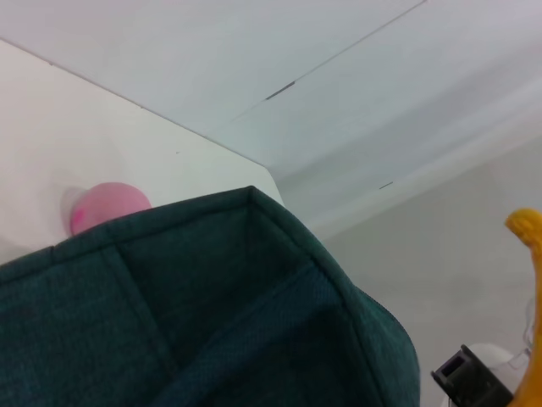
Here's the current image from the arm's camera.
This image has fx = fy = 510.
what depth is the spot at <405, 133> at 101.9 centimetres.
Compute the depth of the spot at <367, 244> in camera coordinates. 176.1 centimetres.
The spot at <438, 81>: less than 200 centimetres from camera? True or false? True.
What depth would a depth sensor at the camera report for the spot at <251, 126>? 72.8 centimetres.
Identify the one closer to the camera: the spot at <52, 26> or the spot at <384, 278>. The spot at <52, 26>.
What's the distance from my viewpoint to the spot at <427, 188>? 165.4 centimetres.
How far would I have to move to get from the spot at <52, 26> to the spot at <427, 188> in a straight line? 141.4 centimetres.
